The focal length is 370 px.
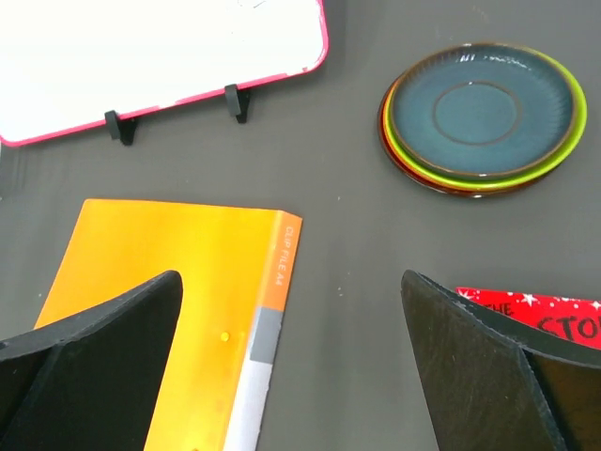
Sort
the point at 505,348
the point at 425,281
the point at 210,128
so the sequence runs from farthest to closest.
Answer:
the point at 210,128
the point at 425,281
the point at 505,348

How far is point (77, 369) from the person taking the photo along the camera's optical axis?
78mm

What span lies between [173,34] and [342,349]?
1.135 feet

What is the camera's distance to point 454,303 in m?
0.107

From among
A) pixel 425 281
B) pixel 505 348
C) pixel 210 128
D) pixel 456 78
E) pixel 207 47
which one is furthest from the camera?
pixel 210 128

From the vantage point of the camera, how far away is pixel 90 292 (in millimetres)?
354

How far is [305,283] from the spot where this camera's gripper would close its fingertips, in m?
0.164

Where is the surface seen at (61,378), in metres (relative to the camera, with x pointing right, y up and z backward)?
(-0.048, -0.030, -0.073)

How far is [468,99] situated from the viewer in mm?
312

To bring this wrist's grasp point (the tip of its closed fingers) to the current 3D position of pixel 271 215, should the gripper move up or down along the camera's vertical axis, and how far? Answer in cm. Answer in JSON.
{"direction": "up", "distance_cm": 3.2}

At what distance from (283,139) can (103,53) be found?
8.66 inches

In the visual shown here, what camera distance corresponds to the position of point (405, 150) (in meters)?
0.304

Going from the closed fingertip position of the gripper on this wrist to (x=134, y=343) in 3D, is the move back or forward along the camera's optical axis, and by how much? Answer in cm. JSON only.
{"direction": "back", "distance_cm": 4.3}

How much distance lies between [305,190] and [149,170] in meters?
0.182

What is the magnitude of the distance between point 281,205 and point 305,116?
0.102 m

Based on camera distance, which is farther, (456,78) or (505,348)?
(456,78)

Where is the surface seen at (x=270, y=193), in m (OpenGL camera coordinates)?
(-0.028, 0.034, -0.354)

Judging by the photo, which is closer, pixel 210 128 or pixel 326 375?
pixel 326 375

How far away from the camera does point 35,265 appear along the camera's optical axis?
391mm

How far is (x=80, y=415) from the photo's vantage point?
79 mm

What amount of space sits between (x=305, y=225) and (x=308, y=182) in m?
0.044

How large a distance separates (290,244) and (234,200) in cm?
7.9

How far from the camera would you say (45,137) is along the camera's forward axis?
43.7cm

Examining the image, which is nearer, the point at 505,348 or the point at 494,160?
the point at 505,348

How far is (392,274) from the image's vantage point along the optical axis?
0.969ft

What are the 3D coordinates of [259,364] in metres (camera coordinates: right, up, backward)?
(-0.032, -0.105, -0.286)

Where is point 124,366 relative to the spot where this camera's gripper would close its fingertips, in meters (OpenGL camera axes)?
(-0.044, -0.018, 0.050)
